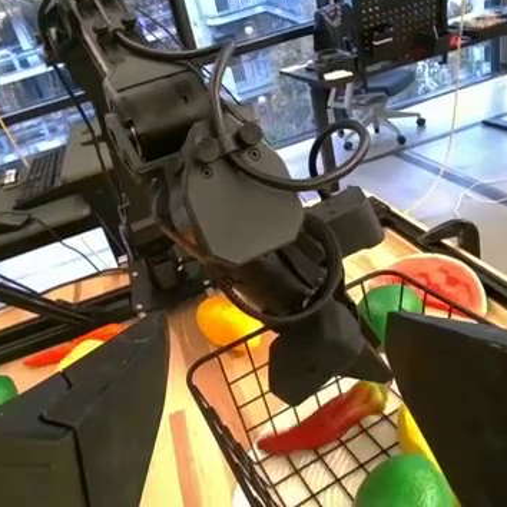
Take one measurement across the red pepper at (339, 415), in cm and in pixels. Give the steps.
Real size: about 13.0 cm
Opposite edges: (270, 454), (388, 388)
Apparent size = sqrt((388 - 270)^2 + (454 - 388)^2) = 135 px
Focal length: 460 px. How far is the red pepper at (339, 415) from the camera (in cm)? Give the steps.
Distance = focal length * real size / apparent size = 460 * 13.0 / 135 = 44.3 cm
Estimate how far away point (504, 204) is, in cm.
248.6
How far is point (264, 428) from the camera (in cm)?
47.2
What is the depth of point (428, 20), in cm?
230.8
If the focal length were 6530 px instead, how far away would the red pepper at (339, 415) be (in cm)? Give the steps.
Distance = focal length * real size / apparent size = 6530 * 13.0 / 135 = 628.8 cm
